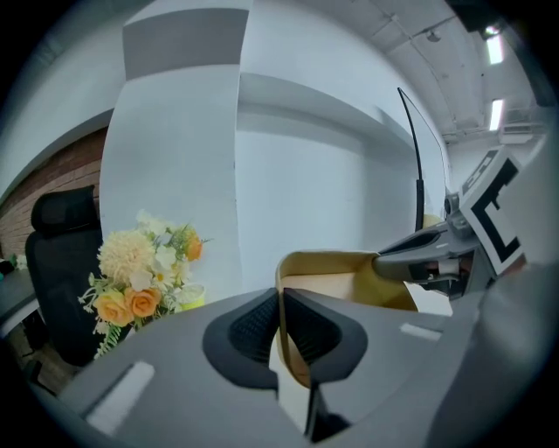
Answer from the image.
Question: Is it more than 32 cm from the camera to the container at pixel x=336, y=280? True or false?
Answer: false

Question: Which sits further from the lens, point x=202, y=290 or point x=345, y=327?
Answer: point x=202, y=290

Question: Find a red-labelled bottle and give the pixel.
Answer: I'd need a view that shows the red-labelled bottle, and this one doesn't.

